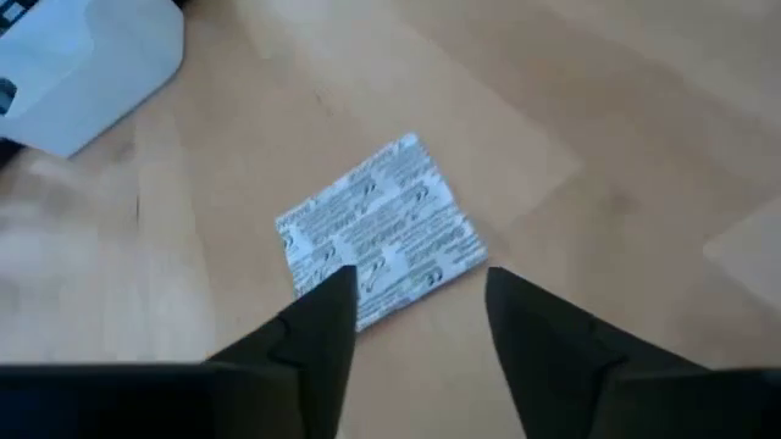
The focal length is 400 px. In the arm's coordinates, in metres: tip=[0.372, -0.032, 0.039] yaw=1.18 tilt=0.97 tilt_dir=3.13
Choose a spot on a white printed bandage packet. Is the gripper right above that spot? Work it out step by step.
White printed bandage packet: pixel (383, 224)
Where the gripper would land: (480, 325)
Gap right in the picture ≈ -0.041 m
Gap up in the picture ≈ 0.051 m
Picture right, in the arm's axes = (cos(yaw), sin(yaw)) = (cos(1.18), sin(1.18)) = (0.381, 0.925)
Picture up, in the arm's axes = (-sin(yaw), cos(yaw)) = (-0.925, 0.381)
Move = gap right × picture right + gap up × picture up = -0.041 × (0.381, 0.925) + 0.051 × (-0.925, 0.381) = (-0.063, -0.018) m
Goal = tip + move = (0.372, -0.032) + (-0.063, -0.018) = (0.309, -0.050) m
Distance to move = √((-0.063)² + (-0.018)²) = 0.066 m
Lined up (within 0.02 m)? 0.066 ≥ 0.02, so no
